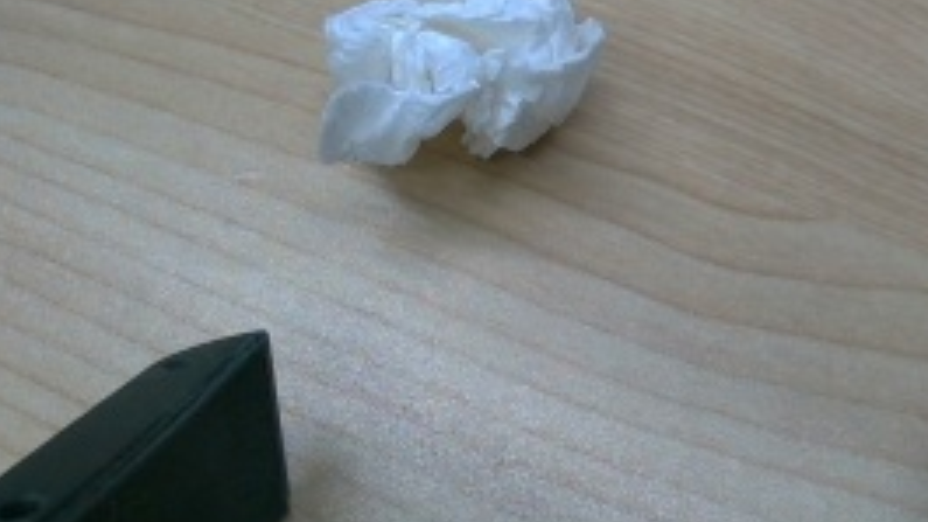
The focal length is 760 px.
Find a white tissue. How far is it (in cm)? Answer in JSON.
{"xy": [474, 50], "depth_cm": 10.1}
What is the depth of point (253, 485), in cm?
7.7
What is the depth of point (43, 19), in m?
0.135
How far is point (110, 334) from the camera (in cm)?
10.8
